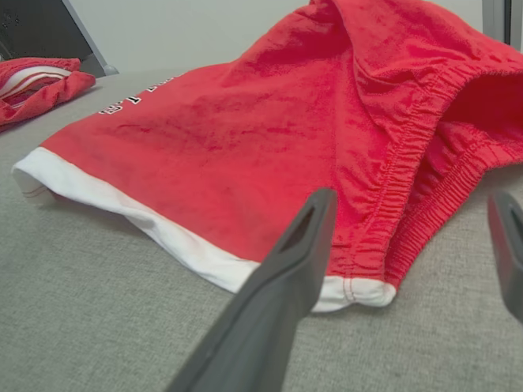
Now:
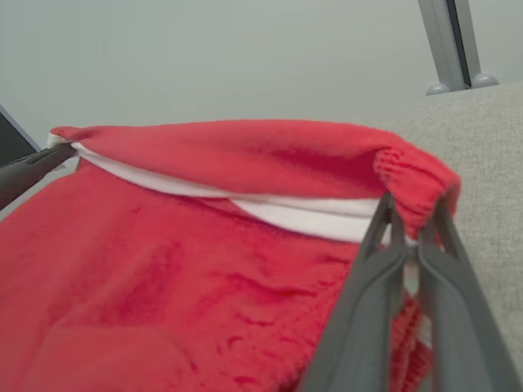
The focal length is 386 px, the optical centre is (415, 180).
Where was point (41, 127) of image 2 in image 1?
[108, 35]
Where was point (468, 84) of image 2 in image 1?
hidden
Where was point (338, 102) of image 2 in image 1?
hidden
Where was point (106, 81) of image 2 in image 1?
[184, 2]
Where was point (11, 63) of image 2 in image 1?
out of view
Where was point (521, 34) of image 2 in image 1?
out of view
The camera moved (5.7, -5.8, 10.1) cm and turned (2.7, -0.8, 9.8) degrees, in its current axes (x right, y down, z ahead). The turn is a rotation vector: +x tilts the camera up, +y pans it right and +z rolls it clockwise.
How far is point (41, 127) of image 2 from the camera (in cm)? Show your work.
Same point in image 1: (108, 35)
Lens distortion: too large to triangulate
Depth by eye ≈ 81.6 cm
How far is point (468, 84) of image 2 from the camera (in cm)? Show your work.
Same point in image 1: hidden, so can't triangulate
Depth by eye ≈ 58.6 cm
